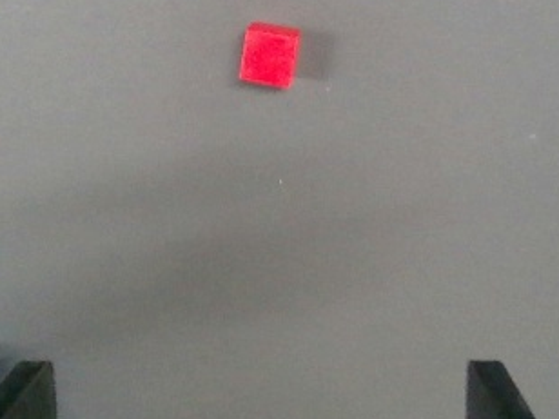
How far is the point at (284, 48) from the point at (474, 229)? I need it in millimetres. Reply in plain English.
approx 202 millimeters
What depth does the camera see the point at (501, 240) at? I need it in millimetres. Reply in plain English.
Around 537 millimeters.
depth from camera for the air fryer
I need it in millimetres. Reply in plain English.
I can't tell, because I don't see any air fryer.
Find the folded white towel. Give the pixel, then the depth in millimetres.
I don't see a folded white towel.
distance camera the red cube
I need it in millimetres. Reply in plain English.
It's about 472 millimeters away.
